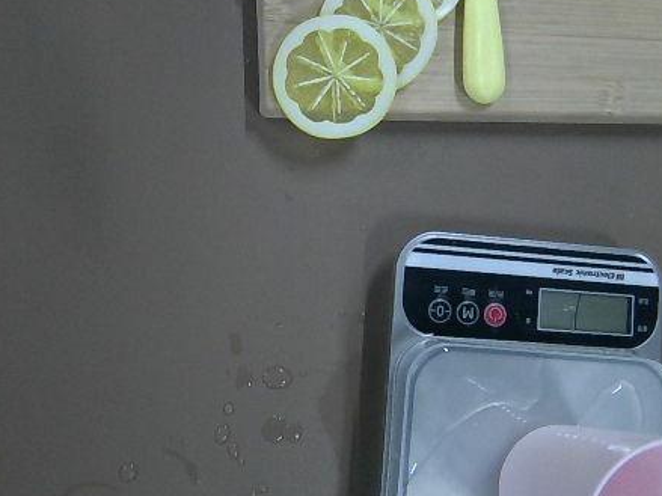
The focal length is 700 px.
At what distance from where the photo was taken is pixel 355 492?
0.354 metres

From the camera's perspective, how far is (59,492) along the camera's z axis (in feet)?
1.048

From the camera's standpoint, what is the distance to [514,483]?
310 mm

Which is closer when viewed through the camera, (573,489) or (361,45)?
(573,489)

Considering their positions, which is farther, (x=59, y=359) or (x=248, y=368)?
(x=248, y=368)

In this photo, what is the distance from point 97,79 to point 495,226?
0.215 m

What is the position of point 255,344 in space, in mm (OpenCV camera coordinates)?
(-37, 48, 344)

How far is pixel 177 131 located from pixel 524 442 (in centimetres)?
21.9

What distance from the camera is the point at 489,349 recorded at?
0.335m

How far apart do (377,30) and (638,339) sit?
208 mm

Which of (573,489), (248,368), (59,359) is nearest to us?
(573,489)

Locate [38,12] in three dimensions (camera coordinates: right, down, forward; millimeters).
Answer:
(-137, -110, 326)

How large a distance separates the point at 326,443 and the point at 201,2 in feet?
0.746

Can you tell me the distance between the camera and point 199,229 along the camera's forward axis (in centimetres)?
34.0

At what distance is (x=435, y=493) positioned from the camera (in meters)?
0.325

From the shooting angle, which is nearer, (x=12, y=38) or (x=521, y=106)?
(x=12, y=38)

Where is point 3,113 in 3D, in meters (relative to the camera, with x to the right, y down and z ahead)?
(-0.152, -0.062, 0.321)

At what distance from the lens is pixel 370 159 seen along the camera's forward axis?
362mm

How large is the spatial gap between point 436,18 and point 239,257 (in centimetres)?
15.1

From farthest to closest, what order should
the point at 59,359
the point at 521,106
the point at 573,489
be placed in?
the point at 521,106 → the point at 59,359 → the point at 573,489

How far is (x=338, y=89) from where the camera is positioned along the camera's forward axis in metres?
0.335

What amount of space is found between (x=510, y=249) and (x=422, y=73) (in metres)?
0.098

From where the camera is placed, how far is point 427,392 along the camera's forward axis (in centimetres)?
32.7
